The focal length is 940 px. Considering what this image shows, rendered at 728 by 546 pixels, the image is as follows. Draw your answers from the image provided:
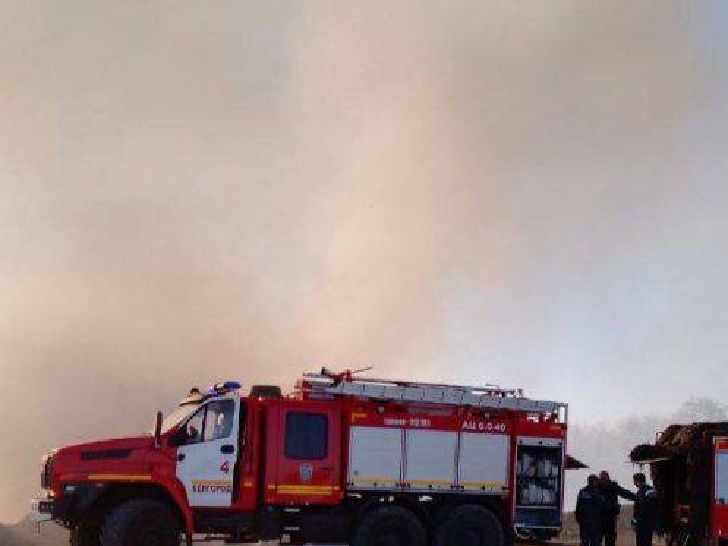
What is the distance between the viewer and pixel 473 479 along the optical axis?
16.5 meters

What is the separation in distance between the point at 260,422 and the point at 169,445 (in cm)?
150

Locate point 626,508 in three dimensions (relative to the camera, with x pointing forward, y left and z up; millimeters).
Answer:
(31600, -9059, -8184)

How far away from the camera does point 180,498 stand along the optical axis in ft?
49.1

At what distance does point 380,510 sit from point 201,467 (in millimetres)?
3077

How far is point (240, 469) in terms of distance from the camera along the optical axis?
15.5 metres

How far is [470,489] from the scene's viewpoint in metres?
16.5

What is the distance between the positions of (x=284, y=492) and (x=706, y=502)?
7.45m

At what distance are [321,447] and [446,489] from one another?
7.68 feet

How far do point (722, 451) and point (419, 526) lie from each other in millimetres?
5515

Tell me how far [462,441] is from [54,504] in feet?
22.0

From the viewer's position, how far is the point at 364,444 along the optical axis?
16077mm

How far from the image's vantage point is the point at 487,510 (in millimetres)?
16444

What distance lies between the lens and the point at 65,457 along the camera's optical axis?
1468 centimetres

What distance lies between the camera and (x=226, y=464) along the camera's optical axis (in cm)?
1544

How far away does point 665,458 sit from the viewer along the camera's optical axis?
17624 millimetres

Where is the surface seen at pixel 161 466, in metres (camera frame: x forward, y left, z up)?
(15.02, 3.15, -3.06)

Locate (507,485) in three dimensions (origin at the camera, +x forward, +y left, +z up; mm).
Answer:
(16694, -2591, -3850)
